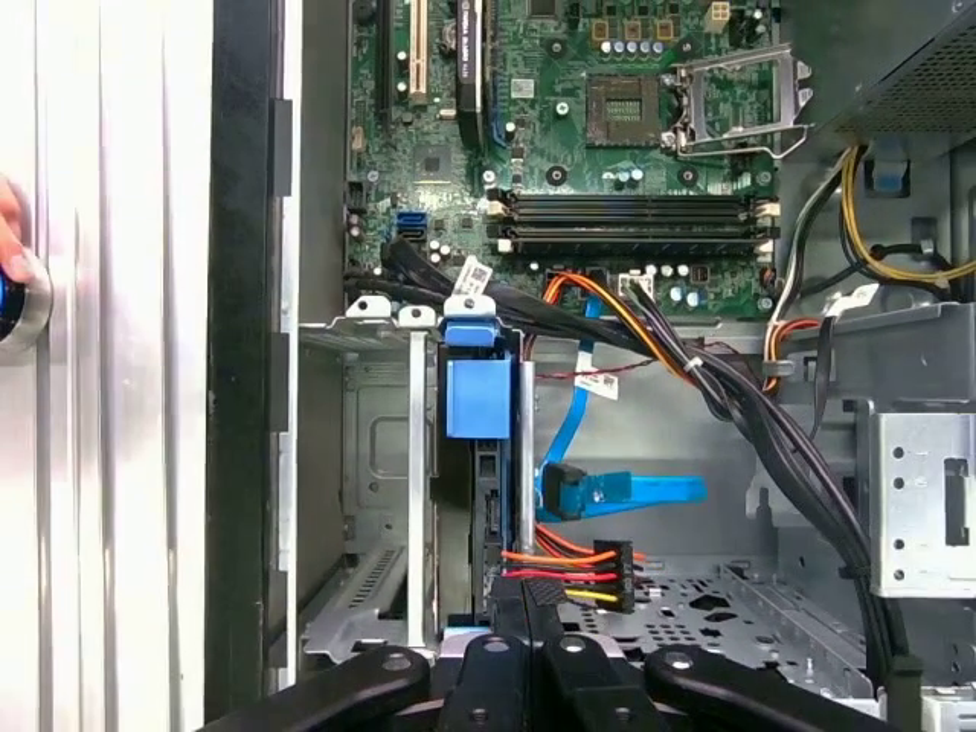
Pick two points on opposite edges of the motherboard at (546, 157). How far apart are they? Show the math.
True size ≈ 24.0 cm
Edges: (350, 156), (773, 159)
Size in the image = √((773 - 350)² + (159 - 156)²) = 423 px
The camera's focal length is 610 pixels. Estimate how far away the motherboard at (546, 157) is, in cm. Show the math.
Depth = focal length × true size / size in the image = 610 × 24.0 / 423 = 34.6 cm
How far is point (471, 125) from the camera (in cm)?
29.4
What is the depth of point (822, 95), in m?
0.31
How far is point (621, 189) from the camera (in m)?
0.34
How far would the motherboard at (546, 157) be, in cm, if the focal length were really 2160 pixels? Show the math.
Depth = focal length × true size / size in the image = 2160 × 24.0 / 423 = 122.6 cm
